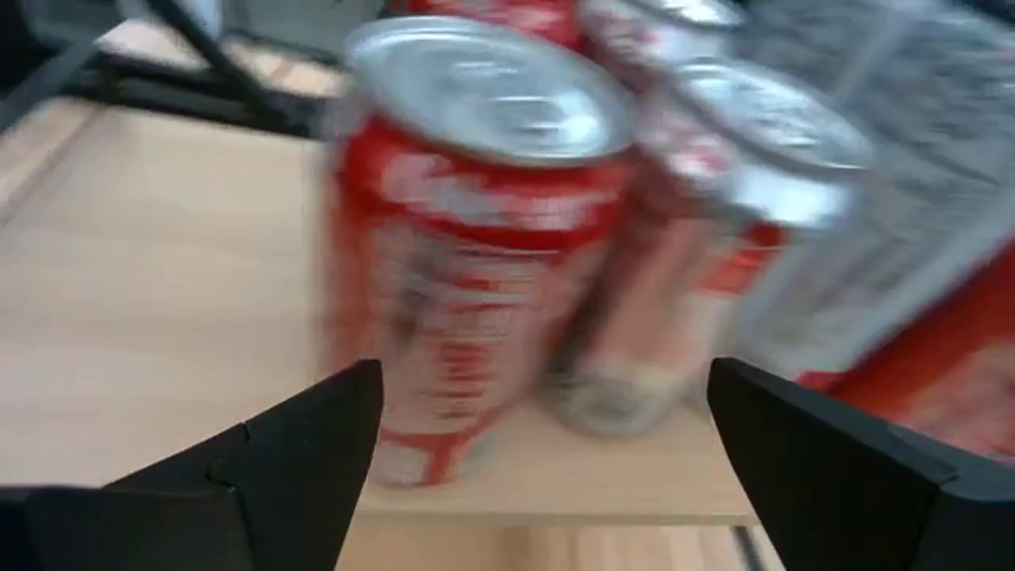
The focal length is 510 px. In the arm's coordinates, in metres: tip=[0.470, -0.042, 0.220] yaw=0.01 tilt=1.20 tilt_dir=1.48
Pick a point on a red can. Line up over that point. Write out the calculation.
Red can: at (460, 238)
Going straight down, the gripper lands at: (466, 536)
Offset right in the picture ~ -0.025 m
Offset up in the picture ~ 0.015 m
Picture right, in the arm's axes = (cos(yaw), sin(yaw)) = (cos(0.01), sin(0.01)) = (1.000, 0.010)
Picture up, in the arm's axes = (-sin(yaw), cos(yaw)) = (-0.010, 1.000)
Move = offset right * picture right + offset up * picture up = -0.025 * (1.000, 0.010) + 0.015 * (-0.010, 1.000) = (-0.025, 0.015) m
Goal = tip + move = (0.470, -0.042) + (-0.025, 0.015) = (0.445, -0.027) m
Length of the move = sqrt((-0.025)**2 + 0.015**2) = 0.029 m
Lined up before the move (within 0.02 m)? 0.029 >= 0.02, so no
